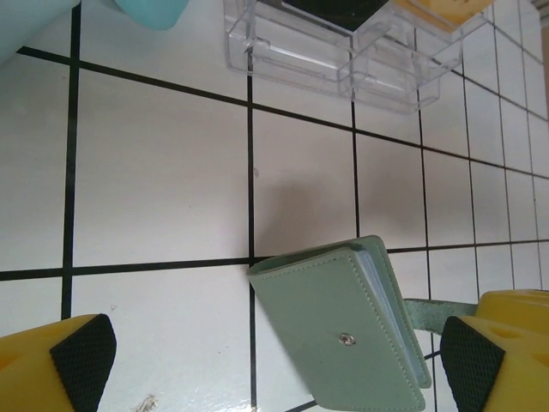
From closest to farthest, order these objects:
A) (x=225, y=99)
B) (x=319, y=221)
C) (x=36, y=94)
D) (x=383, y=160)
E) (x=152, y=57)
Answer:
1. (x=36, y=94)
2. (x=152, y=57)
3. (x=225, y=99)
4. (x=319, y=221)
5. (x=383, y=160)

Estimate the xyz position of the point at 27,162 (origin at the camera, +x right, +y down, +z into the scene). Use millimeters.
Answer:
(-109, -20, 149)

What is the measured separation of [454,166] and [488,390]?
343mm

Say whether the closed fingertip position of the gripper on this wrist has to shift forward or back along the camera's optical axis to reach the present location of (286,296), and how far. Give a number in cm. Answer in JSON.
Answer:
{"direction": "forward", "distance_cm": 9.8}

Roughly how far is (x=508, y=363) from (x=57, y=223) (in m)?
0.171

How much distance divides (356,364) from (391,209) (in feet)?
0.491

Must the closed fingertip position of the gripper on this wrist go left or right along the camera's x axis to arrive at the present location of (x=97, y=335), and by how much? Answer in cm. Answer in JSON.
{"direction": "left", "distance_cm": 4.7}

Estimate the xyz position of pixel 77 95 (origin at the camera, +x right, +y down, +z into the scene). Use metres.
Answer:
(-0.094, -0.054, 0.162)

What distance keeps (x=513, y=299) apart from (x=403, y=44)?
0.271 metres

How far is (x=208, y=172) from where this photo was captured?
7.85 inches

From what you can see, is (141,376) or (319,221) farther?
(319,221)

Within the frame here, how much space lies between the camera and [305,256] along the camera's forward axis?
0.184 metres

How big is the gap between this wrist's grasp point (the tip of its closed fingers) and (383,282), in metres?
0.099

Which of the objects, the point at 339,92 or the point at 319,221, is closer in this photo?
the point at 319,221

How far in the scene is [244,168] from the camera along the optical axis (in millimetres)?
214

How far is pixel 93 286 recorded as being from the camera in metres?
0.160

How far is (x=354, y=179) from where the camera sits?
273mm

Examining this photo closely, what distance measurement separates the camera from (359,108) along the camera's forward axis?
284 mm

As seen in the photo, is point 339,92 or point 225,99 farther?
point 339,92

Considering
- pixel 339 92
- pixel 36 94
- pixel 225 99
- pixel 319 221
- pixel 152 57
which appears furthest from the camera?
pixel 339 92

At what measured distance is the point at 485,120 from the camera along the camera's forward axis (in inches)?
16.79

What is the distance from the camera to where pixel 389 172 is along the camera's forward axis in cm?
30.0

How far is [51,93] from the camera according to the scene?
0.512 feet

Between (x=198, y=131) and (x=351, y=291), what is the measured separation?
4.82 inches

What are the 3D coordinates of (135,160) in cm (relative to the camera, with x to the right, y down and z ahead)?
(-7.1, -2.4, 17.6)

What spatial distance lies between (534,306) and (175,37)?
223mm

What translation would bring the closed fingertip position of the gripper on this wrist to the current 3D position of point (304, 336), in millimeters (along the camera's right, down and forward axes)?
(18, 43, 108)
